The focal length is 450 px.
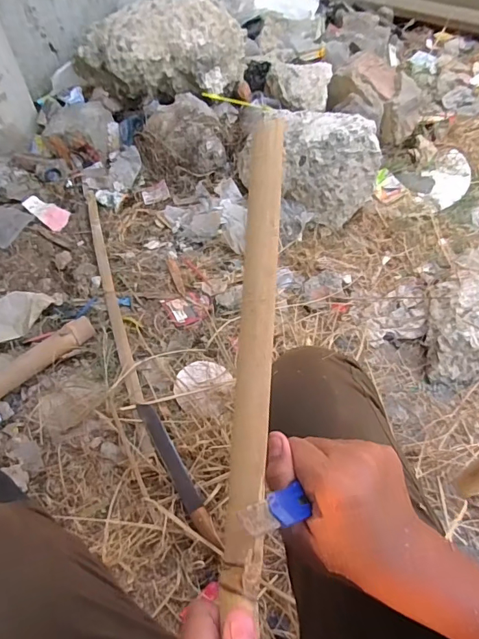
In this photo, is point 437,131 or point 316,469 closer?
point 316,469

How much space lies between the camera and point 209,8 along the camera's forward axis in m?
1.271

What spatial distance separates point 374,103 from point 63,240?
0.908 metres

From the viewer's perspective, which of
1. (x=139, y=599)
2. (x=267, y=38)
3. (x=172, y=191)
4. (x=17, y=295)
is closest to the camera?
(x=139, y=599)

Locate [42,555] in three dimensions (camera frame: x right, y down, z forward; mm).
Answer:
(-149, 178, 323)

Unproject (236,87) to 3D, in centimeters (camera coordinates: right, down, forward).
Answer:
(-0.8, -65.3, 133.7)

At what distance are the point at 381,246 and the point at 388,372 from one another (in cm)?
36.8

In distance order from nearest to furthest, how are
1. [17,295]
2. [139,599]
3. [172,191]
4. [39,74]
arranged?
[139,599] < [17,295] < [172,191] < [39,74]

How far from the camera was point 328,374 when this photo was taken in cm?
40.9

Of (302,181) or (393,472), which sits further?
(302,181)

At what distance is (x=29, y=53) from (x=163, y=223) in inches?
25.68

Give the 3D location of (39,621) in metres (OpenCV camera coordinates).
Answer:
(-0.139, 0.209, 0.293)

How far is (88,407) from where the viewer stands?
2.810 feet

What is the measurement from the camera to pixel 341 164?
1.065m

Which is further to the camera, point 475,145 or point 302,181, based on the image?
point 475,145

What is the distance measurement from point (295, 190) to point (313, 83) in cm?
38.5

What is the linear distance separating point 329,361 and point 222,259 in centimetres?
74.4

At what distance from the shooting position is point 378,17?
1717 mm

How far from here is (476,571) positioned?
11.42 inches

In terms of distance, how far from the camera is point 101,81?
52.90 inches

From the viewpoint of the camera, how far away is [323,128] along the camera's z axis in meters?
1.070

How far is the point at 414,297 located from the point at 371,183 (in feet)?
0.995

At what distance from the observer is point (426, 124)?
1.349 m
